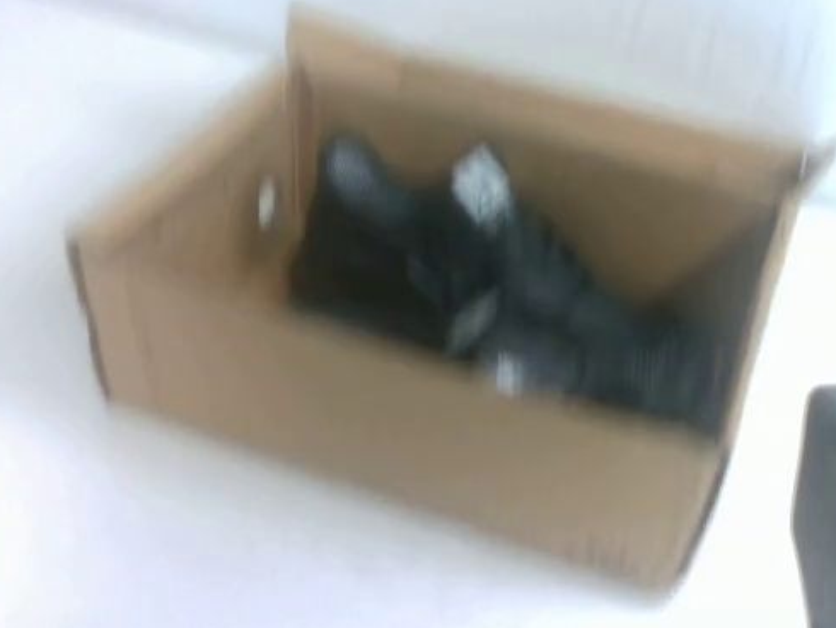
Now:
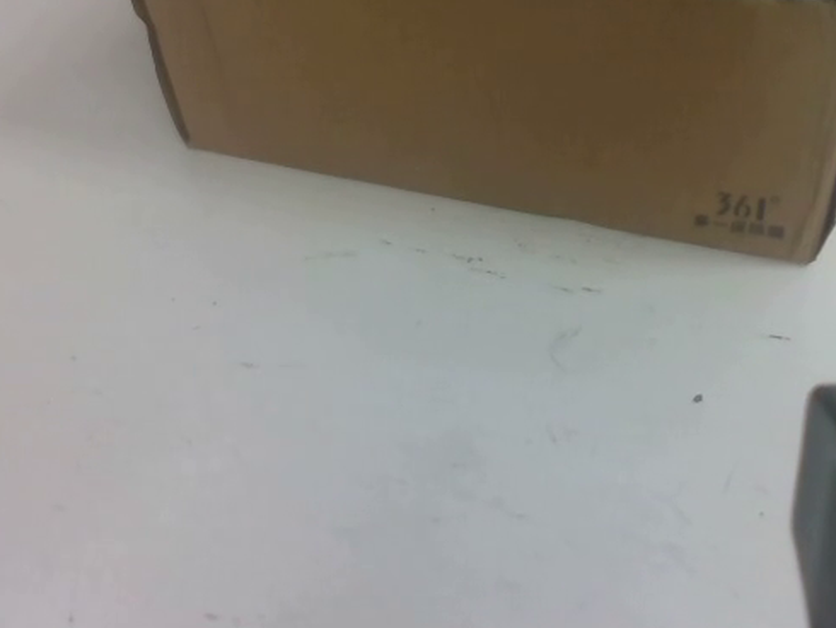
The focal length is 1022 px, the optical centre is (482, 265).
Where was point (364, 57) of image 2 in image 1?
[283, 393]
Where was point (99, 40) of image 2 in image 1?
[35, 277]
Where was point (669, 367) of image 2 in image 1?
out of view
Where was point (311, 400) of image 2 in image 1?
out of view
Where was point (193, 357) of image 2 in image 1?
out of view
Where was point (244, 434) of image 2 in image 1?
out of view
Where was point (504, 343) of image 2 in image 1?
out of view
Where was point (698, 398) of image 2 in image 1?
out of view
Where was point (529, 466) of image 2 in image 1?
out of view
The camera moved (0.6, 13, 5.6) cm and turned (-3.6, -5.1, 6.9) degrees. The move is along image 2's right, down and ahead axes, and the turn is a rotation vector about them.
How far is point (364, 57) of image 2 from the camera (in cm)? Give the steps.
Match in image 1: (283, 393)
Lens distortion: small
Corrected for the turn = (283, 393) rotated by (3.6, 5.1, -6.9) degrees = (389, 344)
Parallax in y = 344 - 57 = 287 px
Pixels from centre = 344 - 265 = 79 px
Depth = (focal length · move down - pixels from centre · move ahead) / parallax = (1022 · 13 - 79 · 5.6) / 287 = (13286 - 442.4) / 287 = 12843.6 / 287 = 44.8 cm
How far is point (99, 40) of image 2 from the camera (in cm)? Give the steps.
Match in image 1: (35, 277)
Lens distortion: small
Corrected for the turn = (35, 277) rotated by (3.6, 5.1, -6.9) degrees = (140, 260)
Parallax in y = 260 - 40 = 220 px
Pixels from centre = 260 - 265 = -5 px
Depth = (focal length · move down - pixels from centre · move ahead) / parallax = (1022 · 13 - (-5) · 5.6) / 220 = (13286 - (-28)) / 220 = 13314 / 220 = 60.5 cm
